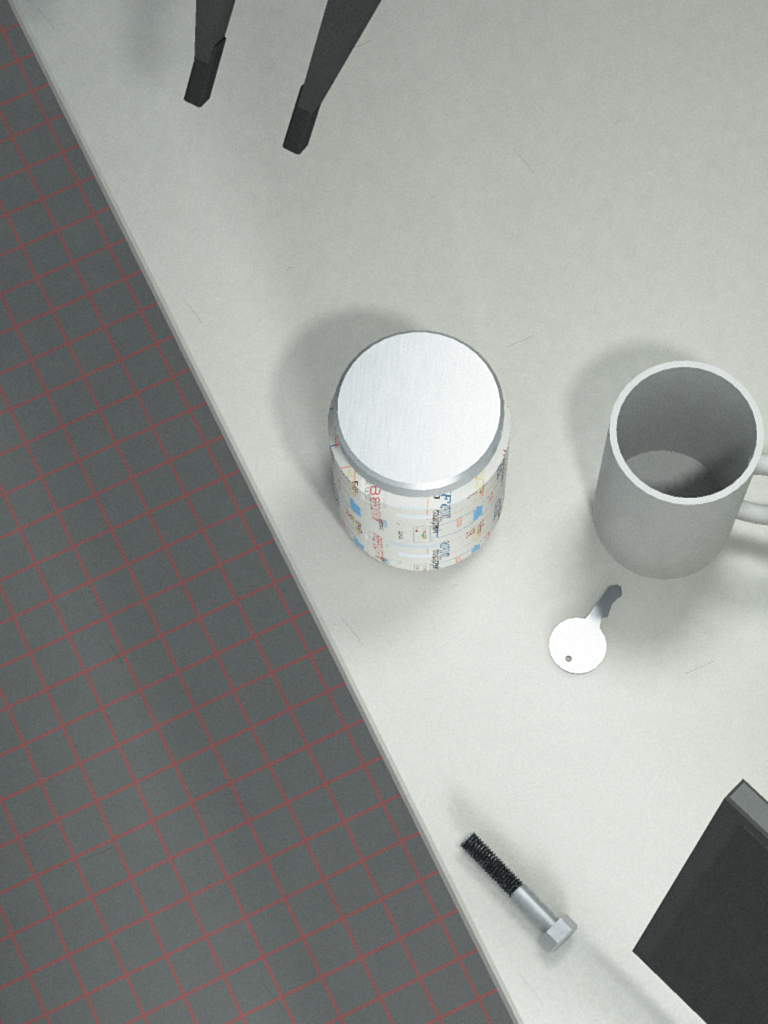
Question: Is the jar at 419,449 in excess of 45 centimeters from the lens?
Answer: Yes.

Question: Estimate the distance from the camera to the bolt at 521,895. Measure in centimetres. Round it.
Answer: 103 centimeters.

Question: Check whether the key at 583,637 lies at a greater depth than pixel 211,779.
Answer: No.

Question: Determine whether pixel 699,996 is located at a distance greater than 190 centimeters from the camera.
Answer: No.

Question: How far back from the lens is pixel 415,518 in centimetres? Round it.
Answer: 102 centimeters.

